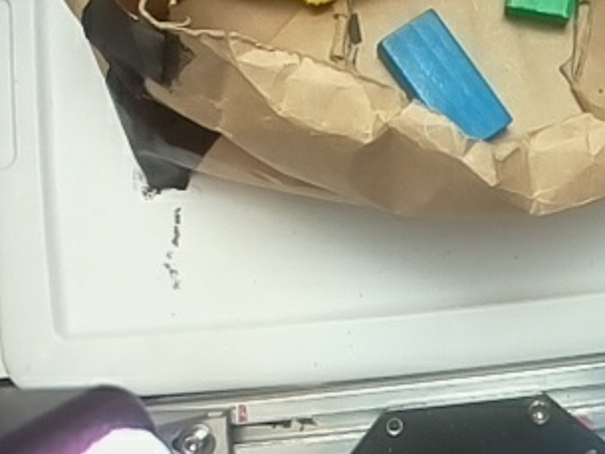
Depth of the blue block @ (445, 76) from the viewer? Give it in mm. 274 millimetres
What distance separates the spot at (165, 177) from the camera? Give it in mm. 296 millimetres
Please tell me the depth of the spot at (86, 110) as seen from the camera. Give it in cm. 30.3 centimetres
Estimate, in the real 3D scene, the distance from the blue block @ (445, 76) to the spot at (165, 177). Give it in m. 0.130 metres
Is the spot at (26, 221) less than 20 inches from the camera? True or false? true
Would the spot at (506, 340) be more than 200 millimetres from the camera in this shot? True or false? true
